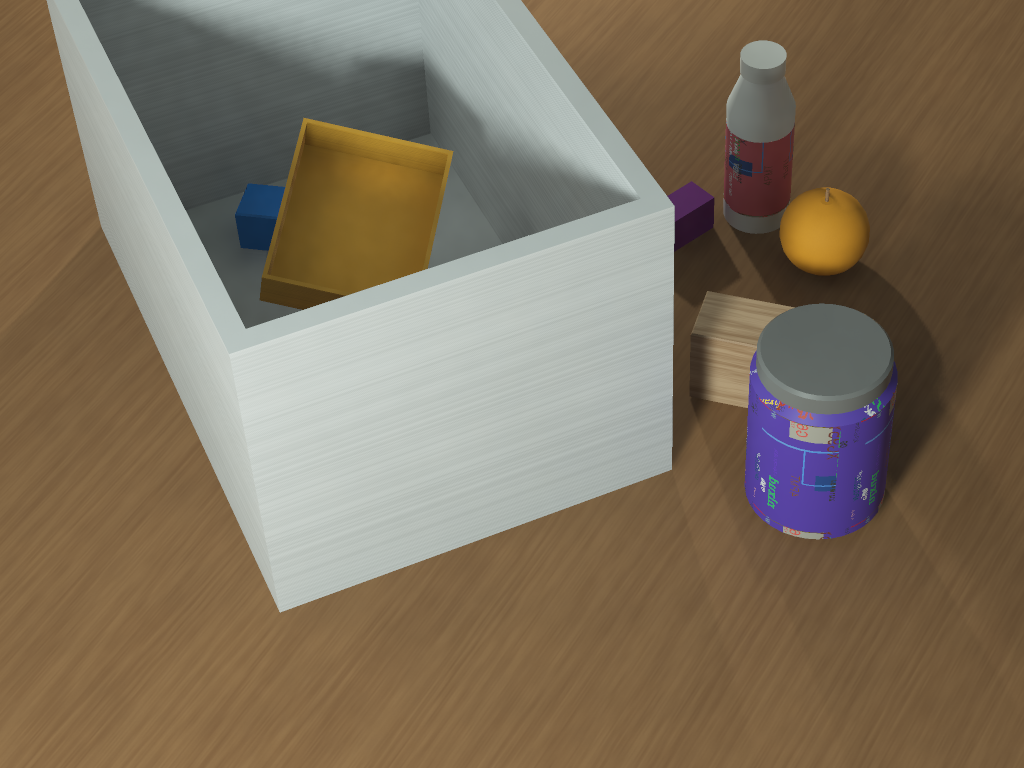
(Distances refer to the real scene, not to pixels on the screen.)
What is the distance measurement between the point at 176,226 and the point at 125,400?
0.245m

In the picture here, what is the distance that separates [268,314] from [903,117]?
485 mm

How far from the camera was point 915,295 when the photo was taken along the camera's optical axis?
1.485 meters

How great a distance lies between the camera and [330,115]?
5.149ft

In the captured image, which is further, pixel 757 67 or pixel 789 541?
pixel 757 67

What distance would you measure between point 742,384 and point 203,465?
0.345 m

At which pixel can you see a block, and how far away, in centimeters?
(691,213), 151.3 centimeters

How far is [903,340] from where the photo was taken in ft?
4.779

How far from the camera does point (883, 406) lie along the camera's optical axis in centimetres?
127.3

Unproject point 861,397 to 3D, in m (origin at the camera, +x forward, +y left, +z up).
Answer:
(1.257, -0.198, -0.008)

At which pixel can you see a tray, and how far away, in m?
(352, 214), 1.414 m

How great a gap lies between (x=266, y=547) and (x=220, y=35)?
0.388 metres

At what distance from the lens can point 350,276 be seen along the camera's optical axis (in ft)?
4.568

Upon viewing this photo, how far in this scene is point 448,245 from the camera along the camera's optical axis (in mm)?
1535

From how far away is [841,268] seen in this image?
1.479m

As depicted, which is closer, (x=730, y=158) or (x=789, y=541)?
(x=789, y=541)

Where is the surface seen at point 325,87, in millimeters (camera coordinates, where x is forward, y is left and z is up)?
(1551, 130, 207)

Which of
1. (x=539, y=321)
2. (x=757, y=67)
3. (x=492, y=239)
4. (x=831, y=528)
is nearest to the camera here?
(x=539, y=321)

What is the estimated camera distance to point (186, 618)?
132.4cm
